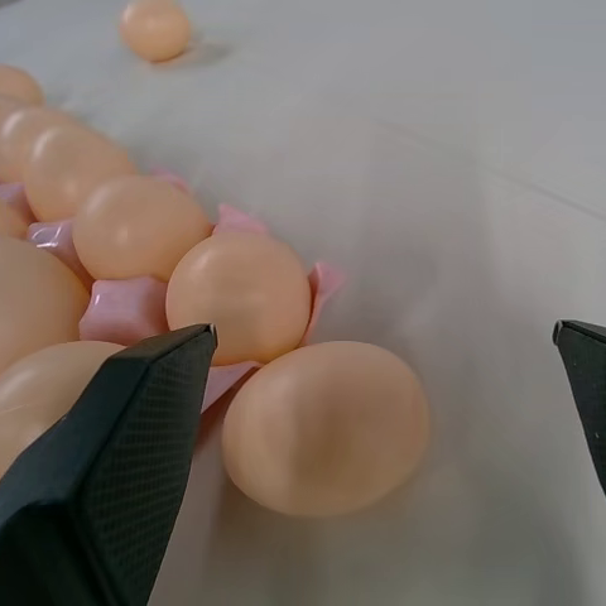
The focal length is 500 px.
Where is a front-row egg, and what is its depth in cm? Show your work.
Location: (326, 429)
Edges: (224, 429), (428, 429)
Size in pixels = 428 - 224 = 204 px
Real size ≈ 4.8 cm
Depth = focal length × real size / size in pixels = 500 × 4.8 / 204 = 11.8 cm
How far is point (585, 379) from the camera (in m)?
0.09
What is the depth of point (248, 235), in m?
0.14
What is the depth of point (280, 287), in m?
0.13
